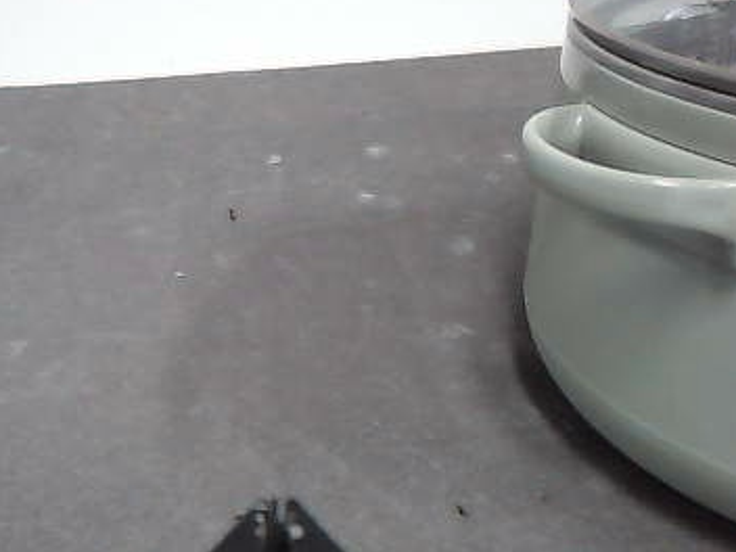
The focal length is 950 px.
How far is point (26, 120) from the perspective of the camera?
2.197ft

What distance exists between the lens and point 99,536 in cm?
29.7

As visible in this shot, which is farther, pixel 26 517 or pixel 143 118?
pixel 143 118

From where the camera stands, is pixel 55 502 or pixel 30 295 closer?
pixel 55 502

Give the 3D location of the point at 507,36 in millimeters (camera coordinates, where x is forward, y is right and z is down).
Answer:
(801, 111, -193)

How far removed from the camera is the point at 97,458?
1.088 feet

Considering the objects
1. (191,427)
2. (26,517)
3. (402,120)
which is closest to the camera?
(26,517)

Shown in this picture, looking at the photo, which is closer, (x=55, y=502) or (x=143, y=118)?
(x=55, y=502)

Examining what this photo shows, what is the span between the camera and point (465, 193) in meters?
0.54

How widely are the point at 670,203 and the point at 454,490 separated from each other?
5.01 inches

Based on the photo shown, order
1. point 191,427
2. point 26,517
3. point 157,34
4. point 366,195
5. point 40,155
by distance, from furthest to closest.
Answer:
point 157,34
point 40,155
point 366,195
point 191,427
point 26,517

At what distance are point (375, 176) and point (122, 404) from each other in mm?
249

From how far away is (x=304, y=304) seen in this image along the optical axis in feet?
1.41

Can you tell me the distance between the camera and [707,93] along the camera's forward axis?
251 millimetres

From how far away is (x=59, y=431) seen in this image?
0.34 meters

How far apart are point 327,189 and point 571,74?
9.96 inches

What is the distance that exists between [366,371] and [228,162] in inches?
9.80

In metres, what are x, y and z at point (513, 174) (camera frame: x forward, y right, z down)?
(0.560, 0.082, -0.058)

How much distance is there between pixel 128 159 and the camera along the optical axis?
23.48 inches

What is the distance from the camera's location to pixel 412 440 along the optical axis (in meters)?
0.34

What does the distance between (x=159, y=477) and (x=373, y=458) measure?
0.07 m

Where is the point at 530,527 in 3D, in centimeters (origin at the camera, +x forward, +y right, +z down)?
(30.1, 5.1, 8.0)

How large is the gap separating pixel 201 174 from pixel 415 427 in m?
0.28
